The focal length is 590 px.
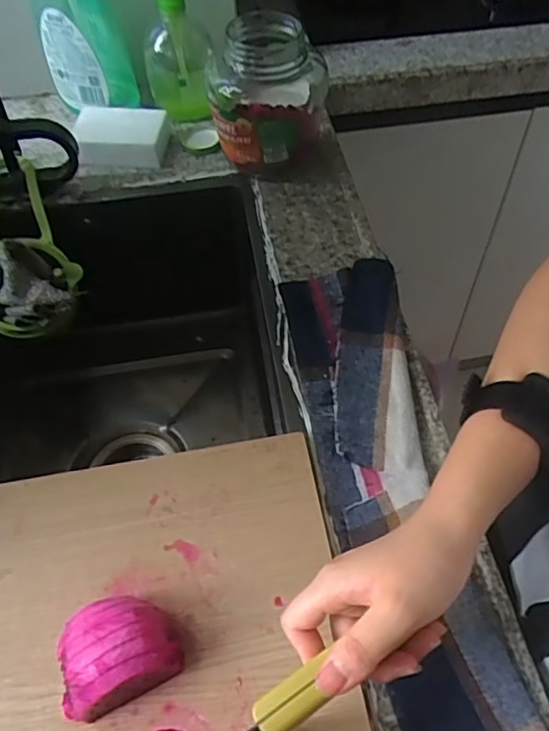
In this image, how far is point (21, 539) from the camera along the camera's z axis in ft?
1.434

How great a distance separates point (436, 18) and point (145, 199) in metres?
0.732

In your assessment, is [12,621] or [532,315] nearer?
[532,315]

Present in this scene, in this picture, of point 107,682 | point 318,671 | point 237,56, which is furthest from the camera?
point 237,56

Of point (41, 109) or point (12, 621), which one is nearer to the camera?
point (12, 621)

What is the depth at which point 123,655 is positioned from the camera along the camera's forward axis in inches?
13.59

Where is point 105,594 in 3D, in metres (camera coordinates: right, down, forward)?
(-0.116, 0.157, 0.409)

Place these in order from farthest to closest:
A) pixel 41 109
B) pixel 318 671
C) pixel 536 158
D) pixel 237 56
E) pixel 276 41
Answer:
1. pixel 536 158
2. pixel 41 109
3. pixel 276 41
4. pixel 237 56
5. pixel 318 671

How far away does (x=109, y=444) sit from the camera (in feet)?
2.447

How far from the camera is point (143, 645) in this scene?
352 millimetres

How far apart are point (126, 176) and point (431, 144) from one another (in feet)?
1.651

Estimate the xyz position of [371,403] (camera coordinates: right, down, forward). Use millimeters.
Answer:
(81, 32, 493)

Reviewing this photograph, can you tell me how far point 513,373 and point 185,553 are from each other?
10.03 inches

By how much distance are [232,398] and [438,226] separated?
0.579 meters

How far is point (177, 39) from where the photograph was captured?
2.337ft

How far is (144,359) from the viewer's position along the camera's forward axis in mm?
791

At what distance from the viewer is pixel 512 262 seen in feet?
3.975

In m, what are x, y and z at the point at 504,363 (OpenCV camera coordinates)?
(0.139, -0.001, 0.355)

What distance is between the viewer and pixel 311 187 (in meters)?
0.686

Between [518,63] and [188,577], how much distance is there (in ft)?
2.672

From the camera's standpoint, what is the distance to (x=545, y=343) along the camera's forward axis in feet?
1.144

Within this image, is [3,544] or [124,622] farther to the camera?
[3,544]

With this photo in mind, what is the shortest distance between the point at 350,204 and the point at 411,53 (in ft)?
1.185
